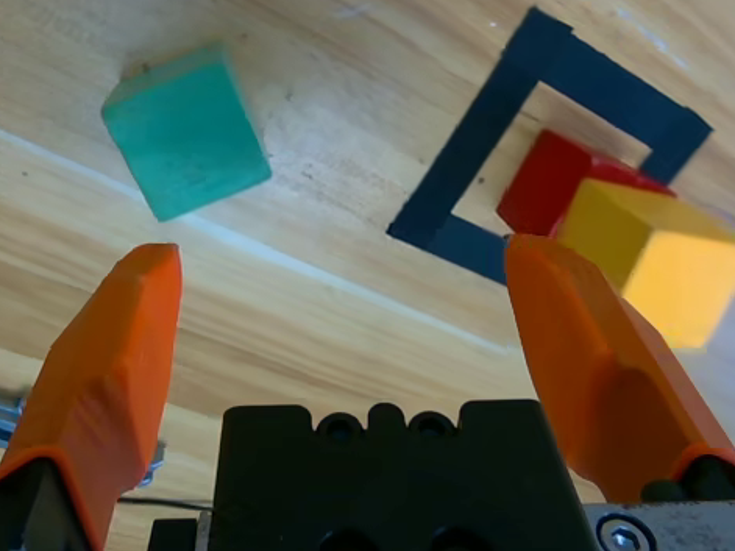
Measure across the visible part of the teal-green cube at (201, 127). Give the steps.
Actual size ≈ 3.9 cm
Endpoints: (125, 157), (244, 111)
Size in the image = √((244 - 125)² + (157 - 111)²) = 128 px
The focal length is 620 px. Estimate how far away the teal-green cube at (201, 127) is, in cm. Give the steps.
Distance = focal length × actual size / size in the image = 620 × 3.9 / 128 = 18.9 cm
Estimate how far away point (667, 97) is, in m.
0.25
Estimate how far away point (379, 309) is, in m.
0.27
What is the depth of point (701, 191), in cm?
26.8
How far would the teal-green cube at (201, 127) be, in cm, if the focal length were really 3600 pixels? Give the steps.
Distance = focal length × actual size / size in the image = 3600 × 3.9 / 128 = 109.7 cm
